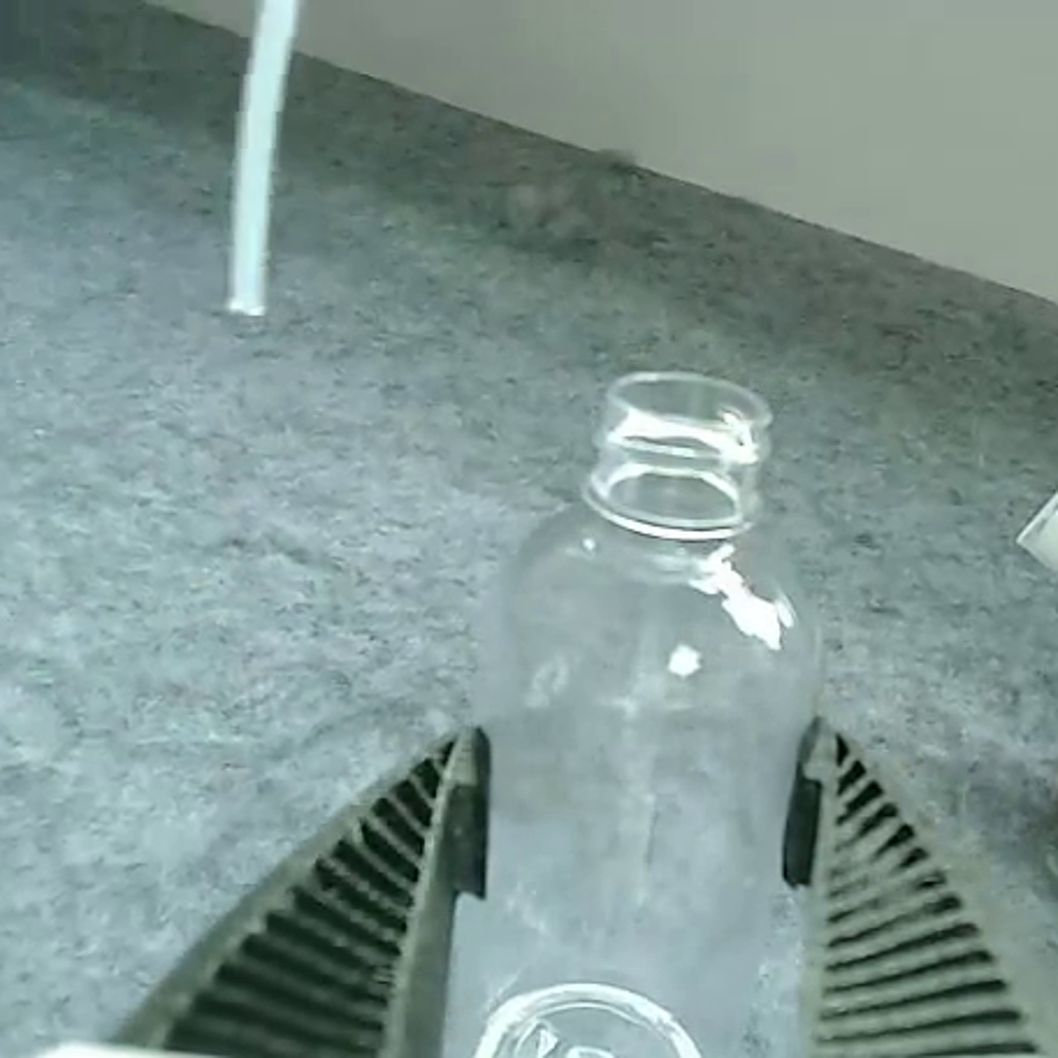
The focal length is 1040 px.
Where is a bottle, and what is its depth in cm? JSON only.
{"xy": [648, 648], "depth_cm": 12.1}
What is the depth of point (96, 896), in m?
0.207
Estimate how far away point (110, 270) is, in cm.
36.9
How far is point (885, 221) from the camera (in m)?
0.449
